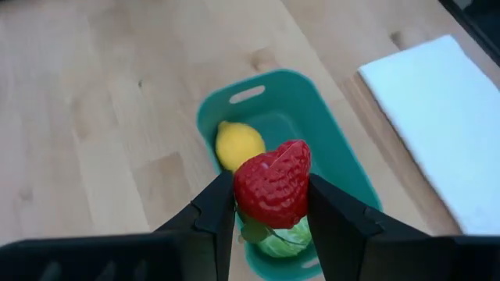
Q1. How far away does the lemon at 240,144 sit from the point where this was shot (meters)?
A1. 0.213 m

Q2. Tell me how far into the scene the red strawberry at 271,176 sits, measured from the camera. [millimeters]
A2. 92 mm

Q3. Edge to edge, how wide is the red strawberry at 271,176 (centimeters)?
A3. 2.8 cm

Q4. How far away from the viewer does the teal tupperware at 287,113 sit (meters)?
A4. 0.259 m

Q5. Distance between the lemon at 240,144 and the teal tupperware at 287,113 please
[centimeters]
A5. 7.2 cm

